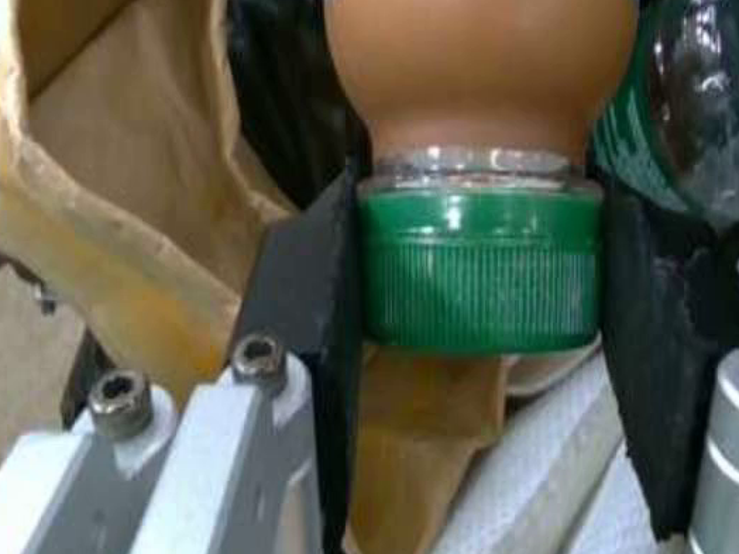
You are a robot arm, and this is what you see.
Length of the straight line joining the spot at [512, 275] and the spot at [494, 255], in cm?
0.4 cm
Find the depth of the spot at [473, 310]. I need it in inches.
4.1 in
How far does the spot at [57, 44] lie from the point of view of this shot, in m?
0.190 m
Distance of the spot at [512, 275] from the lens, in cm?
10.4 cm
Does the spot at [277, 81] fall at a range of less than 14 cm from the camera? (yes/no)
no
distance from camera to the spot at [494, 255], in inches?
4.1 in
